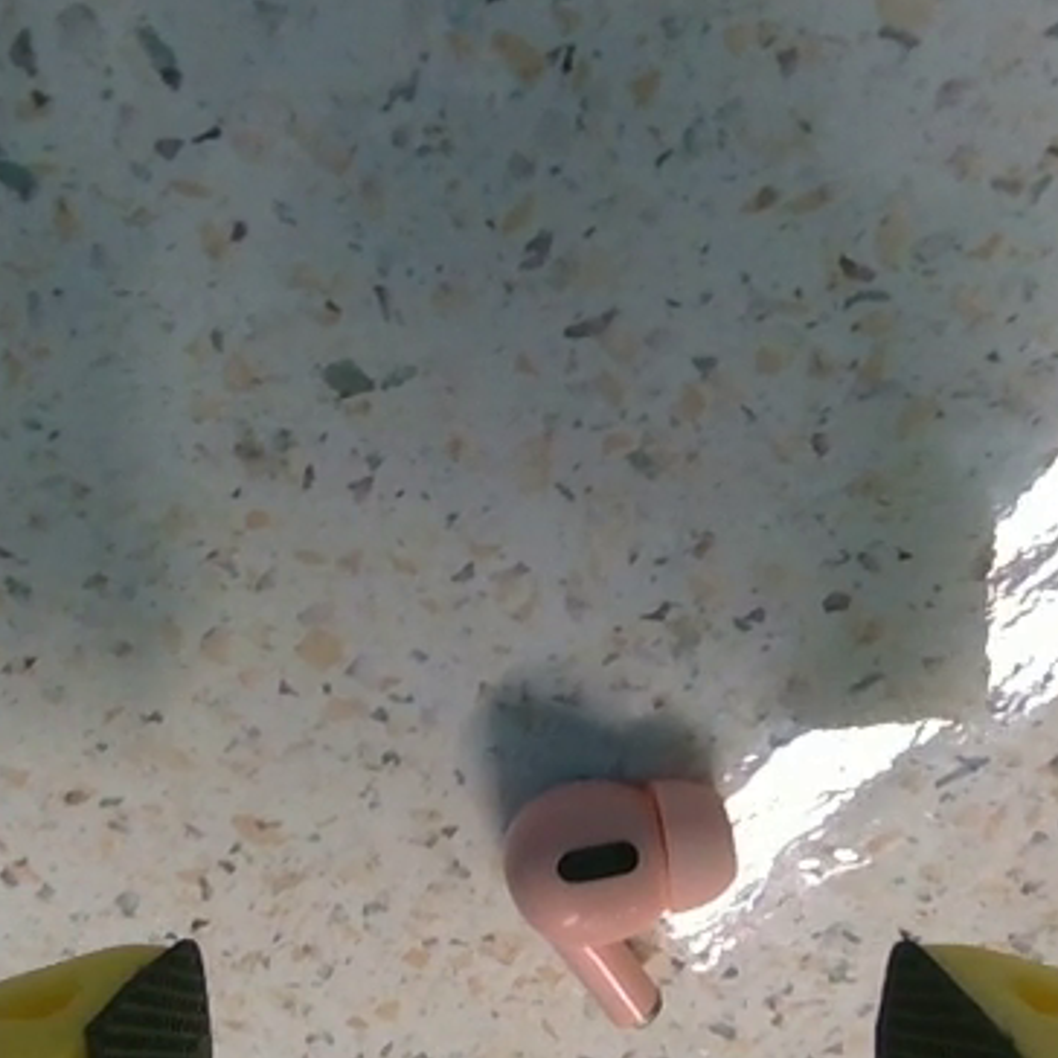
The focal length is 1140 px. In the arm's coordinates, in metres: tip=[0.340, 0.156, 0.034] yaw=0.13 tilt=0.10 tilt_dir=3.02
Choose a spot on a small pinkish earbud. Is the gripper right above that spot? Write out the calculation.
Small pinkish earbud: pixel (608, 858)
Where the gripper would land: (554, 896)
Gap right in the picture ≈ 0.004 m
Gap up in the picture ≈ 0.003 m
Picture right, in the arm's axes = (cos(yaw), sin(yaw)) = (cos(0.13), sin(0.13)) = (0.992, 0.130)
Picture up, in the arm's axes = (-sin(yaw), cos(yaw)) = (-0.130, 0.992)
Move = gap right · picture right + gap up · picture up = 0.004 · (0.992, 0.130) + 0.003 · (-0.130, 0.992) = (0.004, 0.003) m
Target = tip + move = (0.340, 0.156) + (0.004, 0.003) = (0.344, 0.159) m
Distance to move = √(0.004² + 0.003²) = 0.005 m
Lined up (within 0.02 m)? 0.005 < 0.02, so yes
